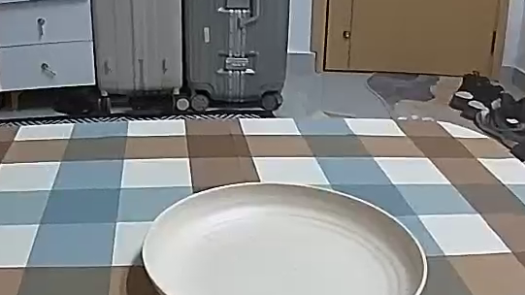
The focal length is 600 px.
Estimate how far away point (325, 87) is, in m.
2.30
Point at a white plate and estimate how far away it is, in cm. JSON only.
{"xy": [319, 264], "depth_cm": 43.3}
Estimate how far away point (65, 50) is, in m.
1.93
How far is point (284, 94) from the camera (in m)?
2.20
